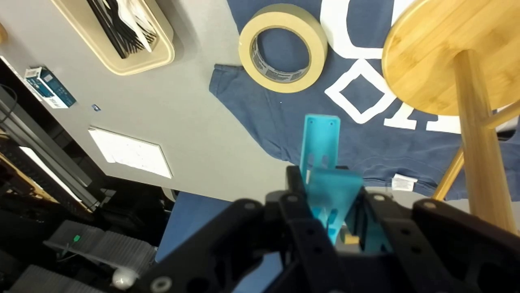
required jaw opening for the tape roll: 0.11m
